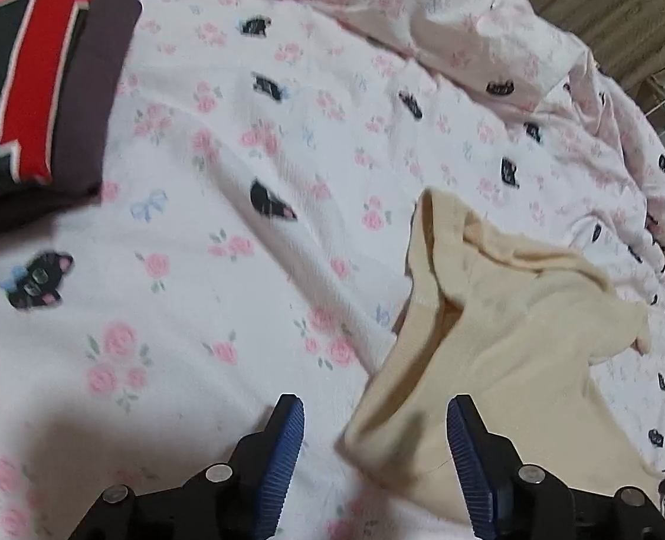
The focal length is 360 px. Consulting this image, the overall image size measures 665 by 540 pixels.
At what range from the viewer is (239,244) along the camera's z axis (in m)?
0.164

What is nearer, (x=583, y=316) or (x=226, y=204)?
(x=226, y=204)

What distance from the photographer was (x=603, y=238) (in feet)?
1.234

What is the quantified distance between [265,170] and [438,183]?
0.147 metres

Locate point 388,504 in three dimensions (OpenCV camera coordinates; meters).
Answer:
(0.021, 0.096, 0.126)

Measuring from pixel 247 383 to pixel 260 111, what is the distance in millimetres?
161

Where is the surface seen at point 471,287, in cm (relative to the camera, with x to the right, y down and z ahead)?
(8.4, 0.9, 21.0)

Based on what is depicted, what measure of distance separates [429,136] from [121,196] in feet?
0.805

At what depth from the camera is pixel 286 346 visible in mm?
146

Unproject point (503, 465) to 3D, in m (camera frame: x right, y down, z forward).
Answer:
(0.041, 0.047, 0.072)

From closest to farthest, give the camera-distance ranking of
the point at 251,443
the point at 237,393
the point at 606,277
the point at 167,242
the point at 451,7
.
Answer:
1. the point at 251,443
2. the point at 237,393
3. the point at 167,242
4. the point at 451,7
5. the point at 606,277

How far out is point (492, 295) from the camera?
217 mm

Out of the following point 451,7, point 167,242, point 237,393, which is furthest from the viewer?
point 451,7

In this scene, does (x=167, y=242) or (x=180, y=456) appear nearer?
(x=180, y=456)

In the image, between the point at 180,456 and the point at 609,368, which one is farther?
the point at 609,368

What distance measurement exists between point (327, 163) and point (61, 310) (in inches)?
6.67

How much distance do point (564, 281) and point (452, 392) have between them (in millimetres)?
195

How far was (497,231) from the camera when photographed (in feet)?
0.846

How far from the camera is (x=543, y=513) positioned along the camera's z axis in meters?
0.052

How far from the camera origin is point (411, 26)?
29.0 centimetres

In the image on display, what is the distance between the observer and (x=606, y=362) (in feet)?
0.961

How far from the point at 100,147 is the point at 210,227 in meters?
0.068

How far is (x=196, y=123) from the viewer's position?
181 millimetres
